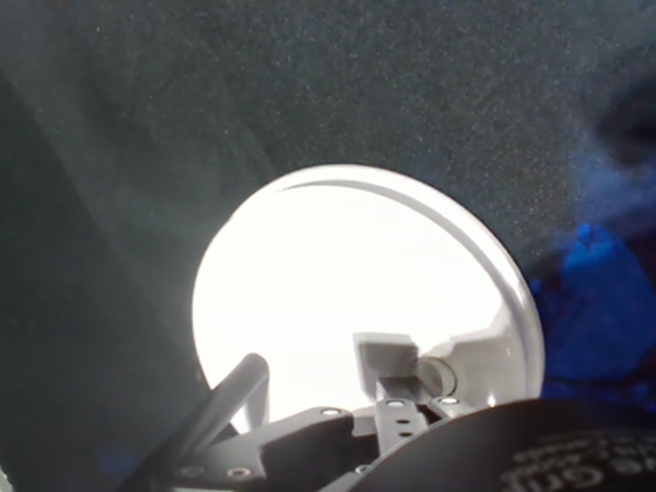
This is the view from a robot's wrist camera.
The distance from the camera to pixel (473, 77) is 209 millimeters.
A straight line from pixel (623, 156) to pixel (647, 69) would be 26 millimeters long.
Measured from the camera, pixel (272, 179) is 253 millimeters away.
